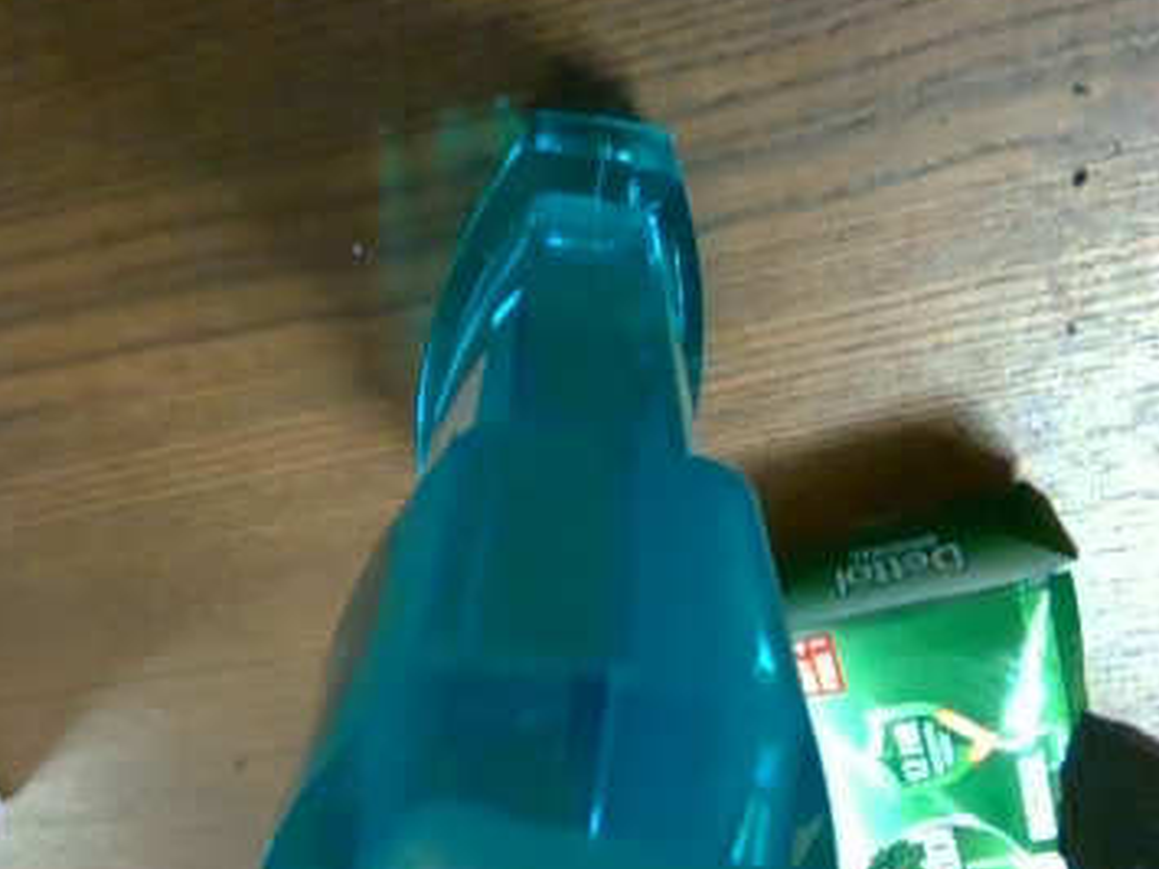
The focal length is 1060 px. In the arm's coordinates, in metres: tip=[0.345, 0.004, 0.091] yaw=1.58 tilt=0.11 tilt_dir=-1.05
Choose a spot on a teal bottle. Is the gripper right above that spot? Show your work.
Teal bottle: at (553, 834)
Spot straight below the gripper: (535, 335)
Offset right in the image ~ 0.007 m
Offset up in the image ~ 0.032 m, after correcting for the viewing angle (in raw pixels, the point is below the landing spot)
Image right, in the arm's axes = (cos(yaw), sin(yaw)) = (cos(1.58), sin(1.58)) = (-0.009, 1.000)
Image up, in the arm's axes = (-sin(yaw), cos(yaw)) = (-1.000, -0.009)
Move = offset right * image right + offset up * image up = 0.007 * (-0.009, 1.000) + 0.032 * (-1.000, -0.009) = (-0.032, 0.007) m
New position = tip + move = (0.345, 0.004) + (-0.032, 0.007) = (0.313, 0.011) m
Distance to move = sqrt((-0.032)**2 + 0.007**2) = 0.033 m
Lined up (within 0.02 m)? 0.033 >= 0.02, so no
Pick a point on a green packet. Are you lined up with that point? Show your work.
Green packet: at (928, 606)
Spot straight below the gripper: (535, 335)
Offset right in the image ~ 0.066 m
Offset up in the image ~ -0.034 m
Image right, in the arm's axes = (cos(yaw), sin(yaw)) = (cos(1.58), sin(1.58)) = (-0.009, 1.000)
Image up, in the arm's axes = (-sin(yaw), cos(yaw)) = (-1.000, -0.009)
Move = offset right * image right + offset up * image up = 0.066 * (-0.009, 1.000) + (-0.034) * (-1.000, -0.009) = (0.033, 0.066) m
New position = tip + move = (0.345, 0.004) + (0.033, 0.066) = (0.378, 0.070) m
Distance to move = sqrt(0.033**2 + 0.066**2) = 0.074 m
Lined up (within 0.02 m)? 0.074 >= 0.02, so no
